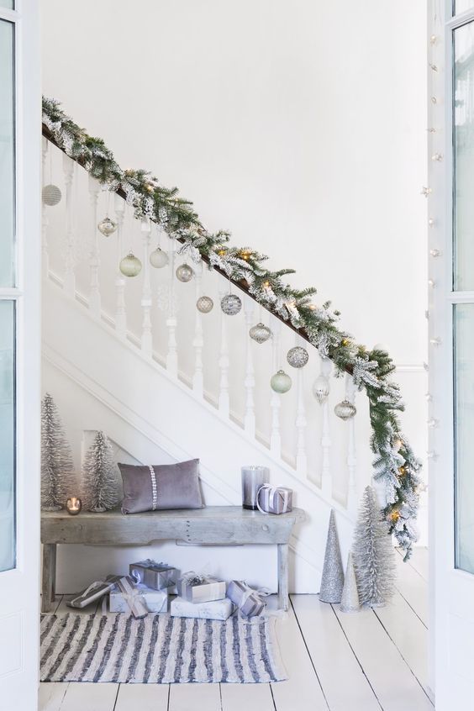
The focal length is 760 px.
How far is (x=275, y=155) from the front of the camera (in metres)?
4.18

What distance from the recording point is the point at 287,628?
2916 millimetres

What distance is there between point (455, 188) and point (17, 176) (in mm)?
1252

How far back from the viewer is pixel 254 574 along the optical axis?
3281 millimetres

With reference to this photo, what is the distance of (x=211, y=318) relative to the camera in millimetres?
4125

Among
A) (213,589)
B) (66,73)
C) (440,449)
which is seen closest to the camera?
(440,449)

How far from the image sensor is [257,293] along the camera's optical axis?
319 centimetres

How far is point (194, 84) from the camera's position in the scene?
4121 millimetres

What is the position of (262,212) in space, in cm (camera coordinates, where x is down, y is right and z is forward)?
(-79, 14, 418)

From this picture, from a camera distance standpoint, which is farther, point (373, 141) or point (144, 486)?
point (373, 141)

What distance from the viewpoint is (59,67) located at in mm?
4043

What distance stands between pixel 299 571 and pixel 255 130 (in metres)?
2.33

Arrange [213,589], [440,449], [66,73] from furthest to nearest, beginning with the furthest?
[66,73]
[213,589]
[440,449]

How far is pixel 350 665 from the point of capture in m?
2.60

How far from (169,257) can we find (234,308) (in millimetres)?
395

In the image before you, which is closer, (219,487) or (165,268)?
(219,487)

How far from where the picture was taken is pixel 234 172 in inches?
164

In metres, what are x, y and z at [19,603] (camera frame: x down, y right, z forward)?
(0.70, -0.61, 2.16)

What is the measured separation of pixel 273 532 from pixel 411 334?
5.30 feet

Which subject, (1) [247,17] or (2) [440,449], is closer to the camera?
(2) [440,449]

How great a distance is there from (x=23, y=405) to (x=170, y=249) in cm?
129

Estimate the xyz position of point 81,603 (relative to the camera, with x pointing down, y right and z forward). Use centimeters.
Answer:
(98, -61, 301)

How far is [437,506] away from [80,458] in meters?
1.67
